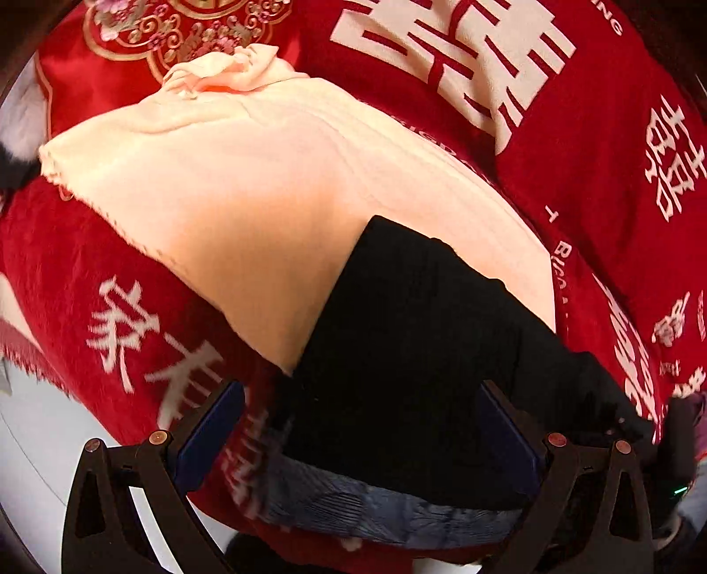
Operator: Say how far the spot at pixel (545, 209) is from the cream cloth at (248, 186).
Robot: Best guess: 49.5 centimeters.
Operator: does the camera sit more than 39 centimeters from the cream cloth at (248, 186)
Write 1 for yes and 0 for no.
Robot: 0
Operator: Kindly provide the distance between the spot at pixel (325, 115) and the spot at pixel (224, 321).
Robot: Just about 23.8 centimeters.
